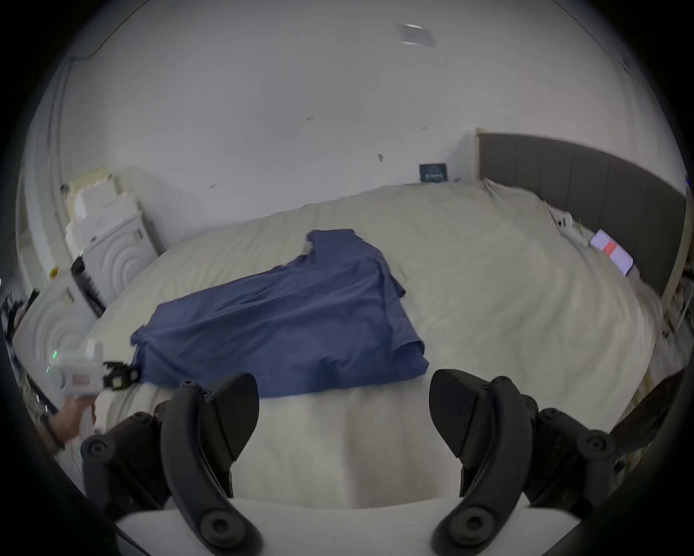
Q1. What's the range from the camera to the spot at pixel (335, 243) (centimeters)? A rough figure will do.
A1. Around 49 cm.

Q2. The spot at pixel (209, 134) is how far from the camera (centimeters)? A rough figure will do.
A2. Around 81 cm.

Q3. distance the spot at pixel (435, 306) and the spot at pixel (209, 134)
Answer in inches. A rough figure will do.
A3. Around 54 in.

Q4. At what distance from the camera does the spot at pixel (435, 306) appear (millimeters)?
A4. Around 304 mm.

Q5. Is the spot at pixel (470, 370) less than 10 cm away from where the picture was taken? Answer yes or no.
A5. No.

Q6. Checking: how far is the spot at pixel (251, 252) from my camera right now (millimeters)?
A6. Around 606 mm.

